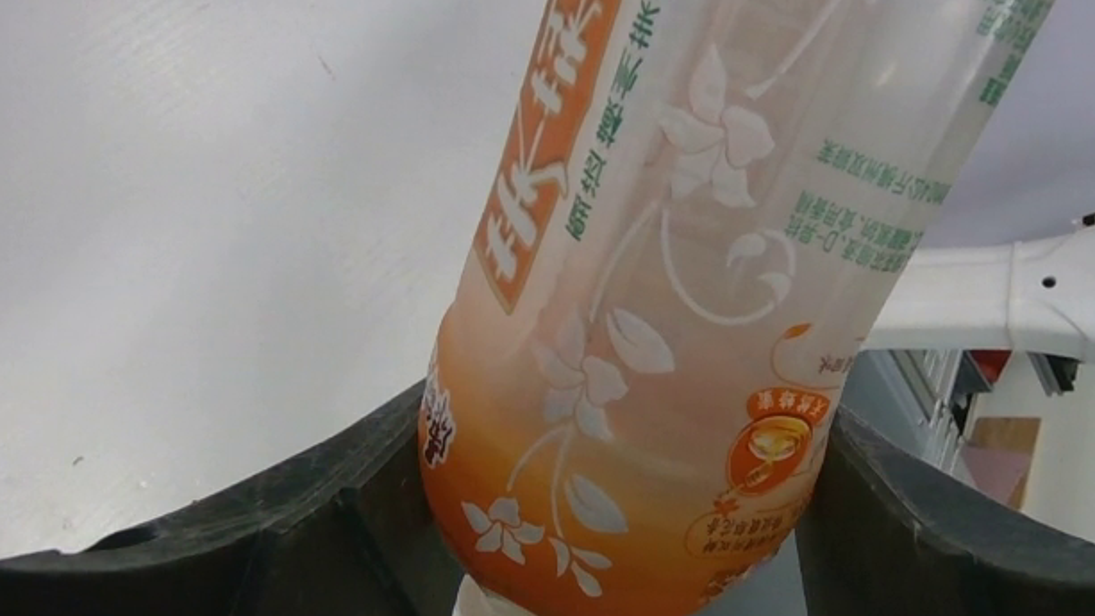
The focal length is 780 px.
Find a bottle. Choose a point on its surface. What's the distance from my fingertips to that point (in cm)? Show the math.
Where the fingertips would meet: pixel (629, 395), depth: about 14.9 cm
Bottle: pixel (792, 18), depth: about 7.4 cm
Forward = object depth - fingertip depth = 7.4 - 14.9 = -7.5 cm
Right of the fingertips: about 1.8 cm
Down from the fingertips: about -4.4 cm
Distance = sqrt(forward^2 + right^2 + down^2) = sqrt((-7.5)^2 + 1.8^2 + (-4.4)^2) = 8.9 cm
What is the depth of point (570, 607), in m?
0.101
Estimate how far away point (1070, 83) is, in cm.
64.1
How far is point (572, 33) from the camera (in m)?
0.085
